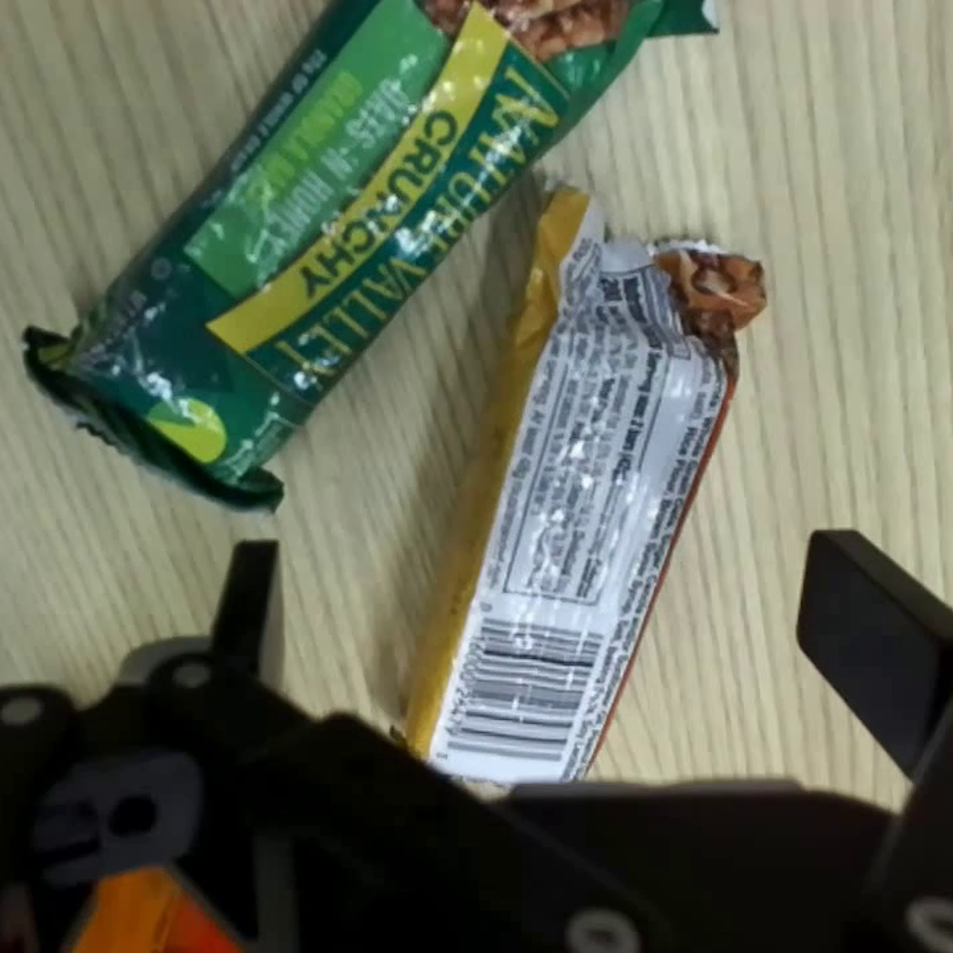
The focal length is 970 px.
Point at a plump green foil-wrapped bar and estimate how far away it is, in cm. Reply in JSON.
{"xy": [327, 253], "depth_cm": 15.7}
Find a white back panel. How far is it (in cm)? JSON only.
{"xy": [589, 489], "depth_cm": 17.7}
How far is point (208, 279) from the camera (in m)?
0.157
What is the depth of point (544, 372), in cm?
17.0
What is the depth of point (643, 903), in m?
0.074
